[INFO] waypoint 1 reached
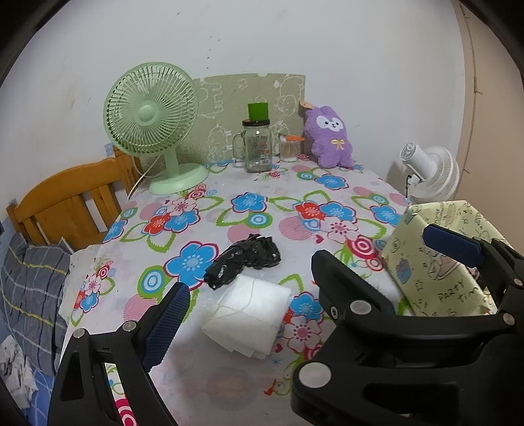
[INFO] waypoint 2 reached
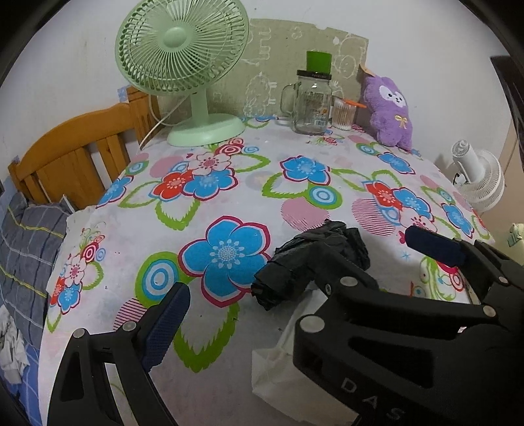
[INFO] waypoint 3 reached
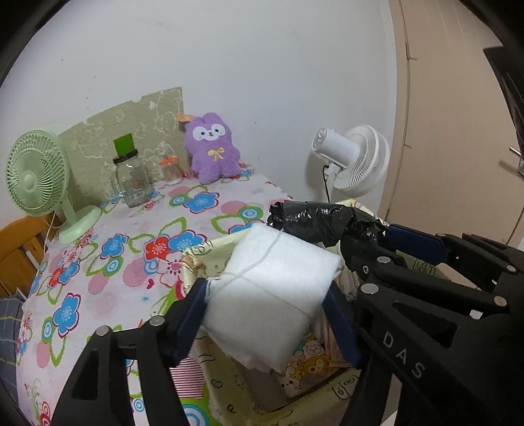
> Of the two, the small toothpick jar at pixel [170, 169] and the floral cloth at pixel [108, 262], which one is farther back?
small toothpick jar
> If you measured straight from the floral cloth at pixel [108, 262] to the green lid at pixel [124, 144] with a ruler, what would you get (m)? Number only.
0.278
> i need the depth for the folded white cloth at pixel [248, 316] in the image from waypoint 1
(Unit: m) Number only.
0.185
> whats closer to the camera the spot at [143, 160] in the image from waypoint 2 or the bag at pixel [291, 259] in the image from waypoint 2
bag at pixel [291, 259] in the image from waypoint 2
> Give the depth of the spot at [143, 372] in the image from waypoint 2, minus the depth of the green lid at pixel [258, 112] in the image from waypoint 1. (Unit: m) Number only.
-0.393
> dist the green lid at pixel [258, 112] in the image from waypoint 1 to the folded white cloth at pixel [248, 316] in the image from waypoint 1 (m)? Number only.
0.452
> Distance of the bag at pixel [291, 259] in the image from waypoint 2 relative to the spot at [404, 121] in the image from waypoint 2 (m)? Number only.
0.487
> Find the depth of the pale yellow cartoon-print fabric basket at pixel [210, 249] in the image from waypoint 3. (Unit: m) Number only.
0.168
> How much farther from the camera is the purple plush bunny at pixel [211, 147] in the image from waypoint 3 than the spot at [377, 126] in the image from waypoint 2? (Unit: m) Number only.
0.095
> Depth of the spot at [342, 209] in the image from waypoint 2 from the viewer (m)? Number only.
0.224
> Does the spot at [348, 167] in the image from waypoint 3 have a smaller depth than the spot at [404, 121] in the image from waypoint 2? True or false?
False.
